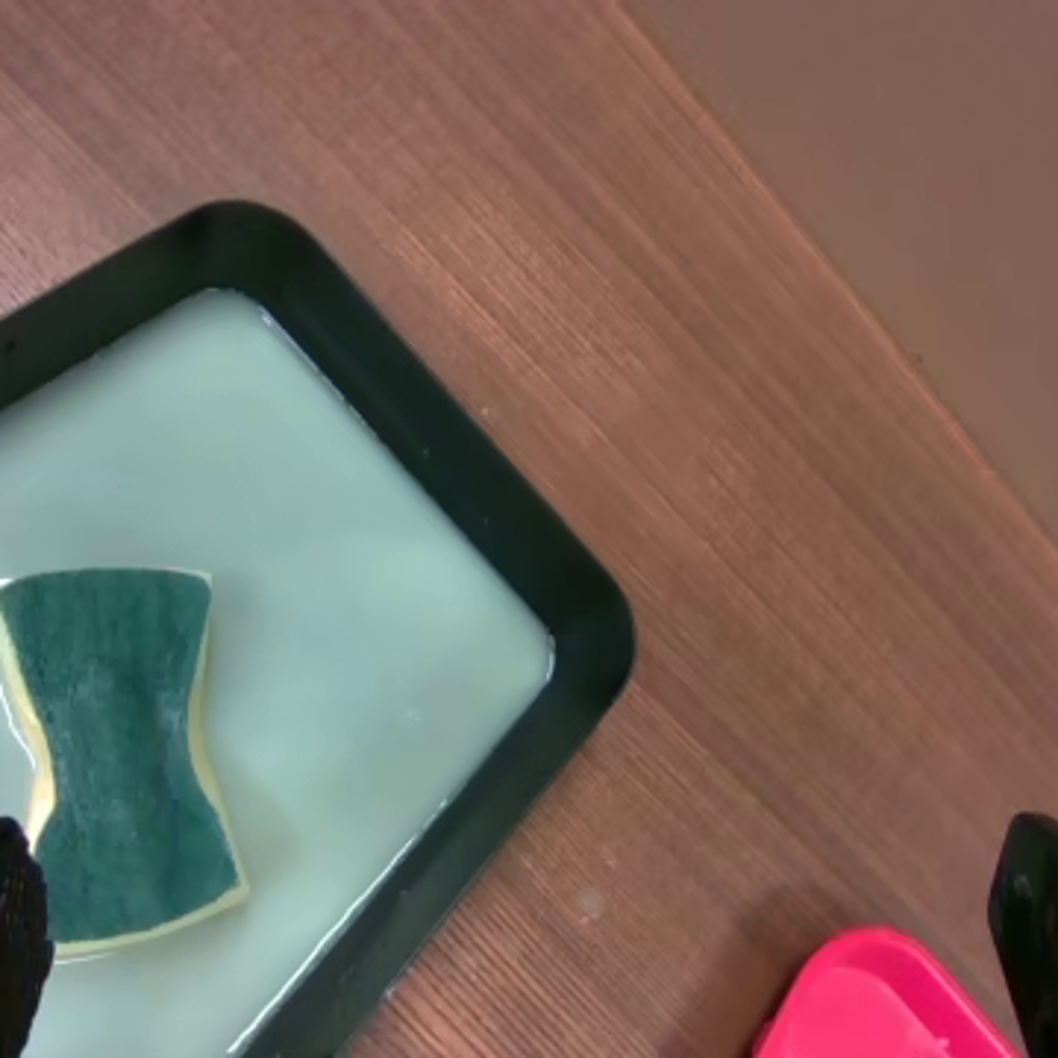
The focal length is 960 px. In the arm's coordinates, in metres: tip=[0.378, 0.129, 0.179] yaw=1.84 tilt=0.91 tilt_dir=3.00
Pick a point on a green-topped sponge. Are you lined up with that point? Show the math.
Green-topped sponge: pixel (101, 630)
Where the gripper would land if it went straight down: (209, 872)
Offset right in the picture: about -0.032 m
Offset up in the picture: about 0.056 m
Picture right, in the arm's axes = (cos(yaw), sin(yaw)) = (cos(1.84), sin(1.84)) = (-0.266, 0.964)
Picture up, in the arm's axes = (-sin(yaw), cos(yaw)) = (-0.964, -0.266)
Move = offset right * picture right + offset up * picture up = -0.032 * (-0.266, 0.964) + 0.056 * (-0.964, -0.266) = (-0.045, -0.046) m
Goal = tip + move = (0.378, 0.129) + (-0.045, -0.046) = (0.333, 0.083) m
Length of the move = sqrt((-0.045)^2 + (-0.046)^2) = 0.064 m
Lined up (within 0.02 m)? 0.064 >= 0.02, so no
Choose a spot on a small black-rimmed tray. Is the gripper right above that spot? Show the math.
Small black-rimmed tray: pixel (415, 592)
Where the gripper would land if it went straight down: (209, 872)
Offset right in the picture: about 0.060 m
Offset up in the picture: about 0.087 m
Picture right, in the arm's axes = (cos(yaw), sin(yaw)) = (cos(1.84), sin(1.84)) = (-0.266, 0.964)
Picture up, in the arm's axes = (-sin(yaw), cos(yaw)) = (-0.964, -0.266)
Move = offset right * picture right + offset up * picture up = 0.060 * (-0.266, 0.964) + 0.087 * (-0.964, -0.266) = (-0.100, 0.035) m
Goal = tip + move = (0.378, 0.129) + (-0.100, 0.035) = (0.278, 0.164) m
Length of the move = sqrt((-0.100)^2 + 0.035^2) = 0.106 m
Lined up (within 0.02 m)? 0.106 >= 0.02, so no
